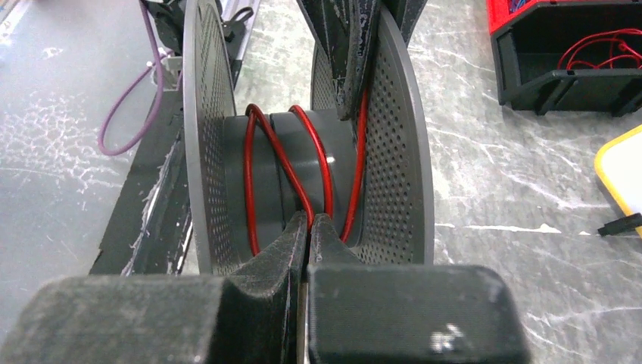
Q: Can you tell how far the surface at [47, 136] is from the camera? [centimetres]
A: Approximately 51.3 cm.
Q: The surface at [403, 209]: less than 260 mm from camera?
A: Yes.
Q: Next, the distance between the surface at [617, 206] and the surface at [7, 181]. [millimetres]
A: Around 812 mm, point to point.
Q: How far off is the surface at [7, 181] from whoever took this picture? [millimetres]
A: 484 mm from the camera.
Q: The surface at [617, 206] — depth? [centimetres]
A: Looks like 36.7 cm.
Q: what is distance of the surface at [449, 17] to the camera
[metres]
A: The camera is 0.524 m from the surface at [449, 17].
